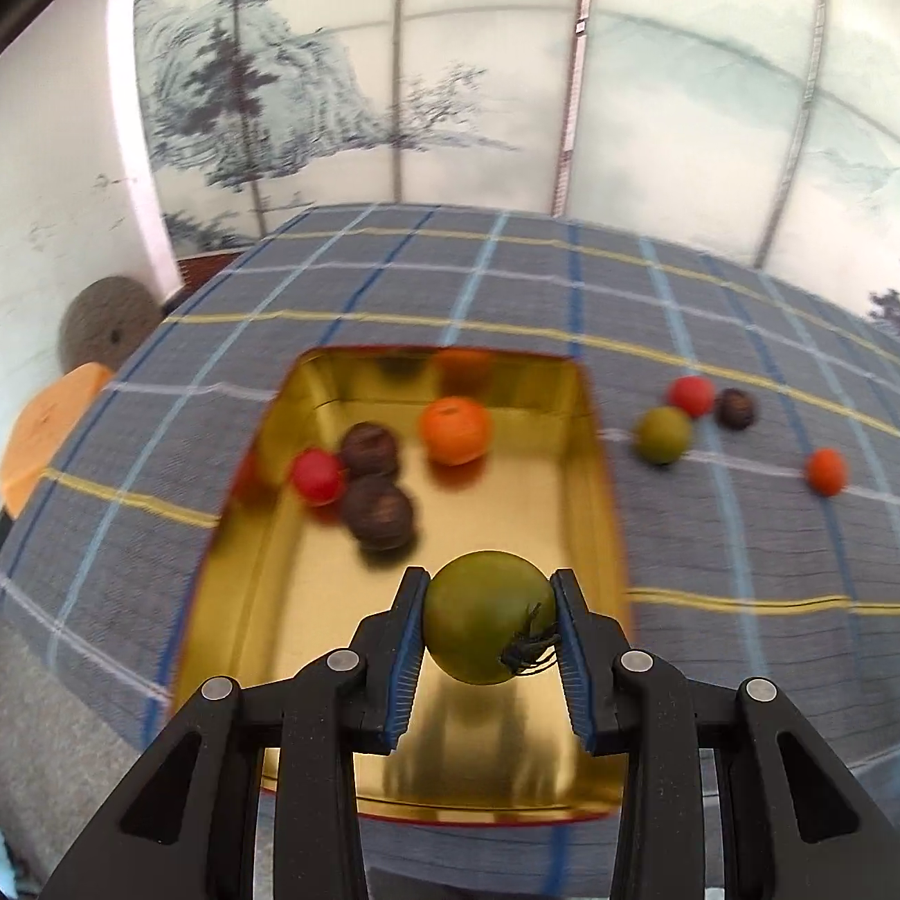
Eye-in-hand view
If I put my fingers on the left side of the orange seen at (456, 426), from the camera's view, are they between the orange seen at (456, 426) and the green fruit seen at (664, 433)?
No
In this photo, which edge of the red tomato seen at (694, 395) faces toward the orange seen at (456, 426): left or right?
Left
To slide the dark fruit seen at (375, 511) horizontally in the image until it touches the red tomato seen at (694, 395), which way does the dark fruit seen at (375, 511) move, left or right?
Right
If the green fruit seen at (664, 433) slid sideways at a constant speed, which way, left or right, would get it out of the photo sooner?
Right
